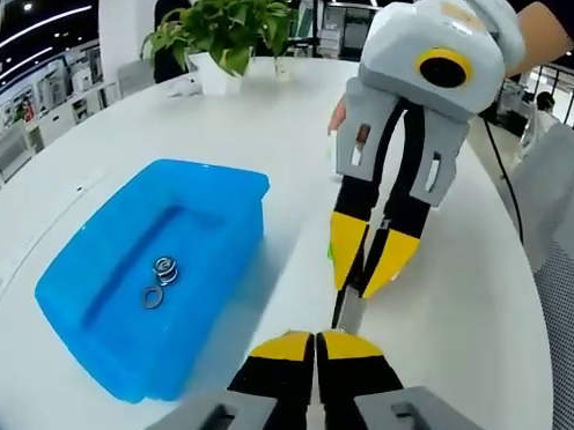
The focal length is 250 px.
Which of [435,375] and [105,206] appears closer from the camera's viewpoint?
[435,375]

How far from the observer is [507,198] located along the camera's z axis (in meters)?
0.253

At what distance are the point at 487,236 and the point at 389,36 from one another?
9.15 inches

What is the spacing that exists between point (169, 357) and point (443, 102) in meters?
0.199

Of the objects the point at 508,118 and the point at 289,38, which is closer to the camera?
the point at 289,38

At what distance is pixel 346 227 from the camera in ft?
0.445

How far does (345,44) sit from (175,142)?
6637 mm

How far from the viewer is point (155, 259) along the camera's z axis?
18.2 cm

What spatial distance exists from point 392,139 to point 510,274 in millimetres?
281

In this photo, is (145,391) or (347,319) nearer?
(145,391)

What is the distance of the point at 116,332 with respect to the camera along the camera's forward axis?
5.11 inches

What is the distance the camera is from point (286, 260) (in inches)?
7.32

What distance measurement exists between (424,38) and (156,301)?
0.714ft

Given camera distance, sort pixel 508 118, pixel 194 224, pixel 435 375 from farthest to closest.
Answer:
pixel 508 118, pixel 194 224, pixel 435 375

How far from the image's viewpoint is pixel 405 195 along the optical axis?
131 mm

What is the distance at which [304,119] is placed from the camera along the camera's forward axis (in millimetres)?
420

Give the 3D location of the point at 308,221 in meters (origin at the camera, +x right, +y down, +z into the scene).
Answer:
(0.019, 0.006, 0.219)

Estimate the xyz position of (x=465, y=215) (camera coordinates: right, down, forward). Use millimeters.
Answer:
(201, -1, 224)

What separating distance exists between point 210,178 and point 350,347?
0.541 feet

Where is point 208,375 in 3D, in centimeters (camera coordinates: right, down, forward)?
(-5.0, 9.4, 11.8)

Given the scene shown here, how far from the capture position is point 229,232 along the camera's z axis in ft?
0.464

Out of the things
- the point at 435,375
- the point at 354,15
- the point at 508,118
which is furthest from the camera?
the point at 354,15

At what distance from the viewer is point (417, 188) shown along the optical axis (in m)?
0.129
